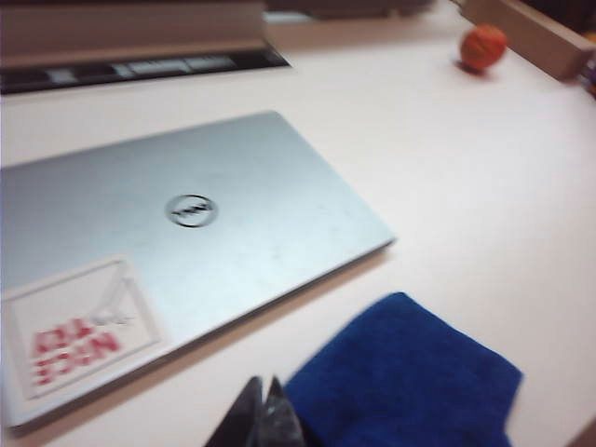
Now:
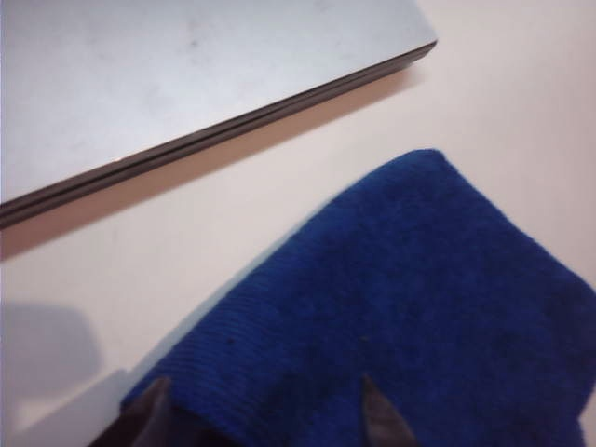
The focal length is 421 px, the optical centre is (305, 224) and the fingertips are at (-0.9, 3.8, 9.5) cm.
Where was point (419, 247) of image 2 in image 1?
[398, 342]
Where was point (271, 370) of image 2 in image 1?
[323, 396]
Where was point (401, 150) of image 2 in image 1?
[384, 293]
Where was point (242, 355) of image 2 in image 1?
[309, 388]
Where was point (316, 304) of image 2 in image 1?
[343, 371]
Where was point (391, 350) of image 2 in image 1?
[387, 398]
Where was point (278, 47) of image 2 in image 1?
[315, 251]
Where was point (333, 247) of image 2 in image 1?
[351, 344]
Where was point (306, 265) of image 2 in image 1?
[338, 352]
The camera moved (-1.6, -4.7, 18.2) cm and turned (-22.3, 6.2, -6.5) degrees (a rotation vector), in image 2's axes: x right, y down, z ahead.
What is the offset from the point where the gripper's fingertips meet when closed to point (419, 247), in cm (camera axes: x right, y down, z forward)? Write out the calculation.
Same point in image 1: (398, 342)
Lens distortion: small
With the camera's turn undone = (398, 342) rotated by (22.3, -6.2, 6.5) degrees = (344, 181)
Disparity in x = 344 − 419 = -75 px
Pixels from centre = 344 − 305 = 39 px
Depth = (focal length × move right − pixels from centre × move ahead) / disparity = (421 × (-1.6) − 39 × 18.2) / (-75) = (-673.6 − 709.8) / (-75) = -1383.4 / (-75) = 18.4 cm
Right of the camera = (x − centre x) × depth / focal length = (419 − 305) × 18.4 / 421 = 5.0 cm
Down from the camera = (y − centre y) × depth / focal length = (247 − 224) × 18.4 / 421 = 1.0 cm
Offset = (right, down, depth) − fingertips = (5.0, 1.0, 18.4) − (-0.9, 3.8, 9.5) = (5.9, -2.8, 8.9) cm
Would the fingertips close on that exact spot? no
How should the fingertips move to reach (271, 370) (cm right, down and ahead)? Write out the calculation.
Same point in image 1: (323, 396)
Lens distortion: small
With the camera's turn undone = (323, 396) rotated by (22.3, -6.2, 6.5) degrees = (268, 222)
Disparity in y = 222 − 370 = -148 px
Pixels from centre = 222 − 224 = -2 px
Depth = (focal length × move down − pixels from centre × move ahead) / disparity = (421 × (-4.7) − (-2) × 18.2) / (-148) = (-1978.7 − (-36.4)) / (-148) = -1942.3 / (-148) = 13.1 cm
Right of the camera = (x − centre x) × depth / focal length = (271 − 305) × 13.1 / 421 = -1.1 cm
Down from the camera = (y − centre y) × depth / focal length = (370 − 224) × 13.1 / 421 = 4.5 cm
Offset = (right, down, depth) − fingertips = (-1.1, 4.5, 13.1) − (-0.9, 3.8, 9.5) = (-0.2, 0.7, 3.6) cm
Would the fingertips close on that exact spot? no
